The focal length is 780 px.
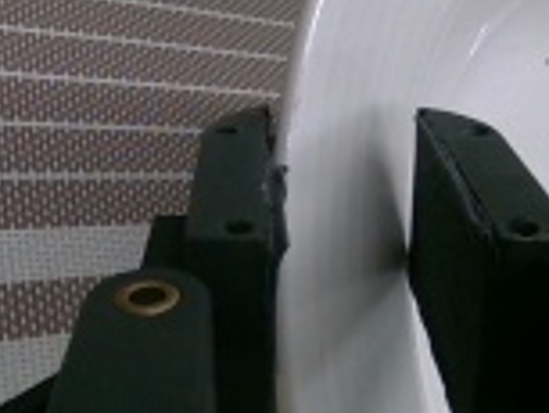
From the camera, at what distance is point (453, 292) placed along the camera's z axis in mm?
83

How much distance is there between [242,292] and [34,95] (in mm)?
120

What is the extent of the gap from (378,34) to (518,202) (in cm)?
3.5

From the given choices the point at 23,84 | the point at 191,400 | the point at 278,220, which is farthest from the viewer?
the point at 23,84

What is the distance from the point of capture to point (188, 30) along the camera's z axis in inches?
8.40

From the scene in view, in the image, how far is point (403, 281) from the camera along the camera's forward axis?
0.320 ft

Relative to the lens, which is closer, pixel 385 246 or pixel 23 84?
pixel 385 246

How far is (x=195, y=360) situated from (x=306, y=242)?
0.029 metres

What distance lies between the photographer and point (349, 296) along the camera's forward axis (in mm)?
90

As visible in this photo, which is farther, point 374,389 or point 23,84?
point 23,84

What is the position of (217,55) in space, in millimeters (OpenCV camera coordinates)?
(-16, -42, 216)

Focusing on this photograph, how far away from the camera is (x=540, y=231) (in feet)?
0.241

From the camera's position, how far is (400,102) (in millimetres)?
105

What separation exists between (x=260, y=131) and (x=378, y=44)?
0.020 meters

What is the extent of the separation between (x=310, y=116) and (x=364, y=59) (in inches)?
0.51

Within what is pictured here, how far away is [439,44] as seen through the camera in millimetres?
121

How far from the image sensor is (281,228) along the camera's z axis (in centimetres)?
8.5

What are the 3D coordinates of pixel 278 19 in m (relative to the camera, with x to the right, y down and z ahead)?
(0.001, -0.058, 0.236)

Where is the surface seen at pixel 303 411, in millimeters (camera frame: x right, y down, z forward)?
(3, 20, 81)

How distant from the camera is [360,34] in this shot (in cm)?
9.9

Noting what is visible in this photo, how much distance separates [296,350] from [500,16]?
100 millimetres

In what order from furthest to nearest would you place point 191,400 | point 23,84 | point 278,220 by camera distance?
point 23,84 > point 278,220 > point 191,400
